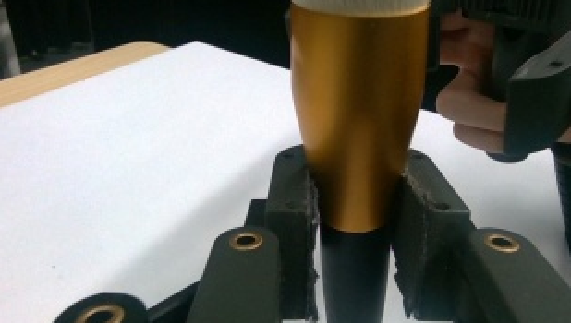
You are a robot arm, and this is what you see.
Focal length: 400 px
> I need the actual distance from the gold ferrule at (361, 117) to point (157, 174), not the on-screen one. Answer in cm. A rough figure will do. Digits only.
28
> Check the photo: how much farther is point (169, 4) than the gold ferrule at (361, 117)? Answer in cm. A rough figure will do. Digits only.
134
> Camera distance of point (157, 174)? Answer in cm. A rough figure will do. Digits only.
33
> From the camera, how far is point (533, 146)? Answer in cm. A rough figure will do. Digits only.
10
> I'd like the distance from the camera to point (61, 8). Answer in cm. A rough figure will do. Digits only.
207
> How far from the camera would you say point (344, 172) is? Answer in cm. A rough figure will do. Digits only.
8
> At what distance from the camera does point (143, 172) appear? Answer in cm. A rough figure will do. Digits only.
33
